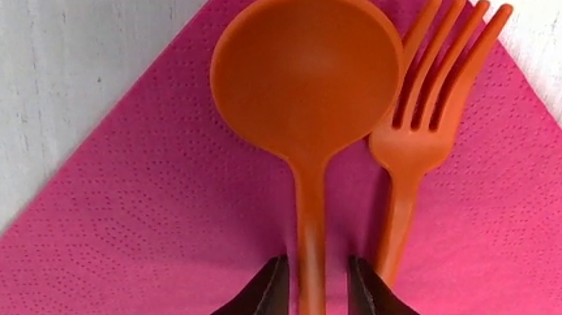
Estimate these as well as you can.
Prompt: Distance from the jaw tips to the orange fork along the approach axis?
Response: 1.2 cm

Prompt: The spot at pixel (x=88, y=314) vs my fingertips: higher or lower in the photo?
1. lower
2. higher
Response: 1

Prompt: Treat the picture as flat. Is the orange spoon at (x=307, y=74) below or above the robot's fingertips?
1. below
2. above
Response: 2

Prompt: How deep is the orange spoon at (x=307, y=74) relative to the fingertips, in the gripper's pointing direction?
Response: 0.7 cm

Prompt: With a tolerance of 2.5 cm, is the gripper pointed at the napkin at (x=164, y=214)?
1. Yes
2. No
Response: 2

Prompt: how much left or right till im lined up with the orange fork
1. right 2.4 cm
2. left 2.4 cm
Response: 1

